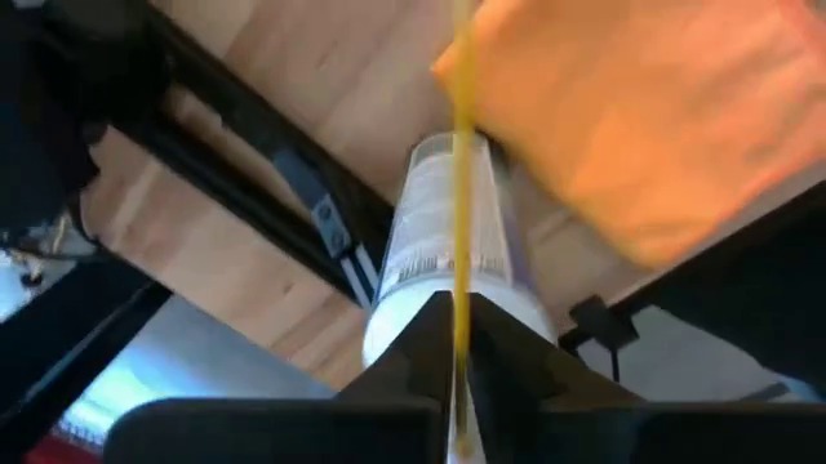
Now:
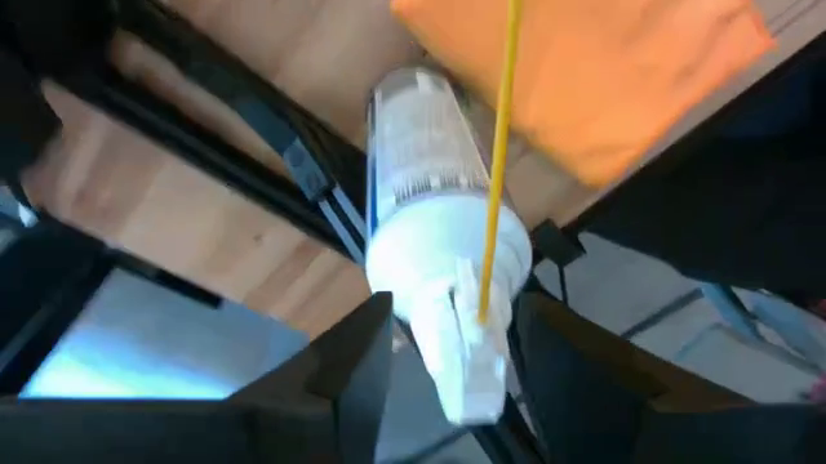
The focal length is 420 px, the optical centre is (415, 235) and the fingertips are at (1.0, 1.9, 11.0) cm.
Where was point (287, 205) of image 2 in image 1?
[313, 256]
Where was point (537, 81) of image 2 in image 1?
[587, 150]
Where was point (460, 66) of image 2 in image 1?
[503, 130]
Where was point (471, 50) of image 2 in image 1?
[516, 115]
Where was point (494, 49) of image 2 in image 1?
[543, 114]
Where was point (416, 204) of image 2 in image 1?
[417, 283]
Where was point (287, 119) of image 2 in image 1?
[320, 176]
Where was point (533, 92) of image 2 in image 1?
[582, 161]
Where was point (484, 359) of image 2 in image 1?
out of view
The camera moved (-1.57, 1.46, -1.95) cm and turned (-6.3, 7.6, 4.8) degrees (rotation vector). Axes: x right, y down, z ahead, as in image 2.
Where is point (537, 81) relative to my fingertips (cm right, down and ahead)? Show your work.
Same point in image 1: (587, 150)
Lens distortion: small
With the camera's turn undone = (587, 150) rotated by (6.3, -7.6, -4.8) degrees = (520, 94)
Disparity in x = 520 − 537 = -17 px
Pixels from centre = 520 − 415 = 105 px
Depth = (focal length × move right − pixels from centre × move ahead) ÷ disparity = (420 × (-1.57) − 105 × (-1.95)) ÷ (-17) = (-659.4 − (-204.75)) ÷ (-17) = -454.65 ÷ (-17) = 26.7 cm
Right of the camera = (x − centre x) × depth ÷ focal length = (537 − 415) × 26.7 ÷ 420 = 7.8 cm
Down from the camera = (y − centre y) × depth ÷ focal length = (81 − 235) × 26.7 ÷ 420 = -9.8 cm
Offset = (right, down, depth) − fingertips = (7.8, -9.8, 26.7) − (1.0, 1.9, 11.0) = (6.8, -11.7, 15.7) cm
Would closing now pinch that exact spot? no
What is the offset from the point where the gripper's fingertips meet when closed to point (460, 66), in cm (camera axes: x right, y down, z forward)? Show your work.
Same point in image 1: (503, 130)
Lens distortion: small
With the camera's turn undone = (503, 130) rotated by (6.3, -7.6, -4.8) degrees = (437, 77)
Disparity in x = 437 − 460 = -23 px
Pixels from centre = 437 − 415 = 22 px
Depth = (focal length × move right − pixels from centre × move ahead) ÷ disparity = (420 × (-1.57) − 22 × (-1.95)) ÷ (-23) = (-659.4 − (-42.9)) ÷ (-23) = -616.5 ÷ (-23) = 26.8 cm
Right of the camera = (x − centre x) × depth ÷ focal length = (460 − 415) × 26.8 ÷ 420 = 2.9 cm
Down from the camera = (y − centre y) × depth ÷ focal length = (66 − 235) × 26.8 ÷ 420 = -10.8 cm
Offset = (right, down, depth) − fingertips = (2.9, -10.8, 26.8) − (1.0, 1.9, 11.0) = (1.9, -12.7, 15.8) cm
Would closing now pinch that exact spot? no
